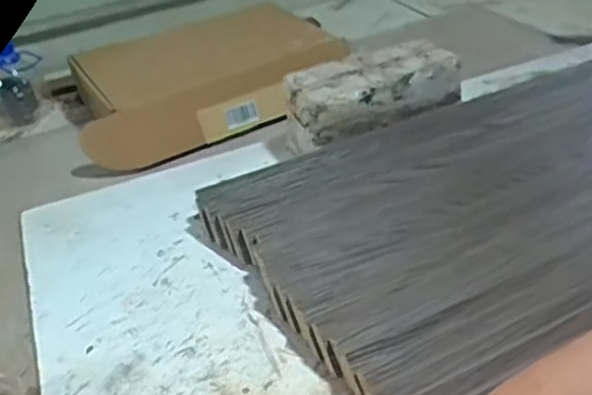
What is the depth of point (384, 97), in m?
0.810
